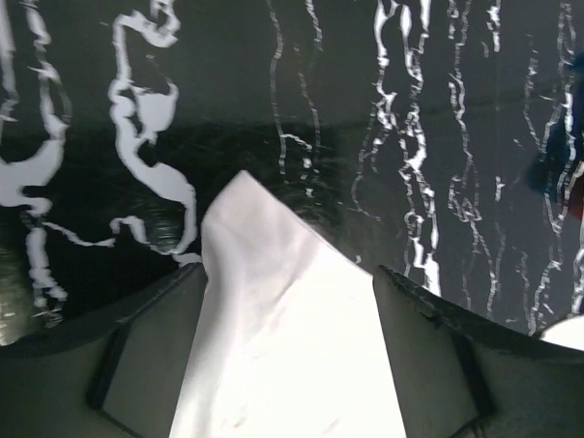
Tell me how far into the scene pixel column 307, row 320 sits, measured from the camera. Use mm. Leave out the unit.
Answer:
176
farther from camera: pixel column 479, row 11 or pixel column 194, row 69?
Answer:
pixel column 479, row 11
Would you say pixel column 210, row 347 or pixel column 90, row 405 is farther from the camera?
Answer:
pixel column 210, row 347
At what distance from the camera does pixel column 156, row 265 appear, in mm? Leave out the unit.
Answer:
141
